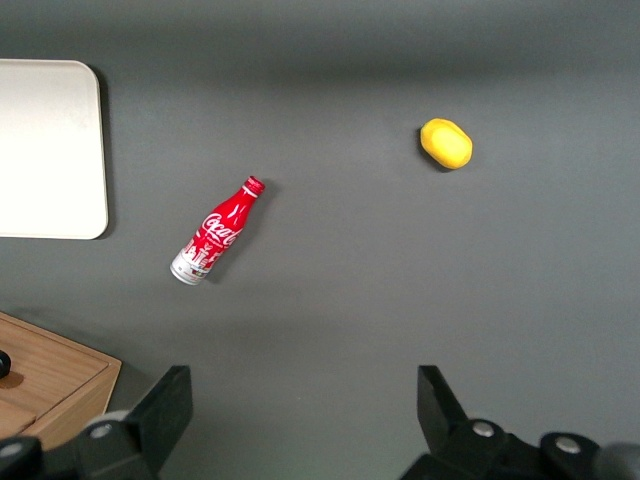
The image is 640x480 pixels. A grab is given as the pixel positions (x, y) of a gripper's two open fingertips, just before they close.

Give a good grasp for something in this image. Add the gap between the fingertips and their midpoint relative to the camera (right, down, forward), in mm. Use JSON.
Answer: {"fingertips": [[426, 162], [462, 125]], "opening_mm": 74, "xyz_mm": [177, -142, 569]}

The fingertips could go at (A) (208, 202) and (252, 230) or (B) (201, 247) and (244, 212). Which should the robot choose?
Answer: A

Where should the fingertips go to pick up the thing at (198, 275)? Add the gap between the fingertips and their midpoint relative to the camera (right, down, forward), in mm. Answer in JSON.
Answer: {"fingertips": [[203, 214], [240, 244]], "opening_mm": 72, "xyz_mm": [-158, -18, 595]}

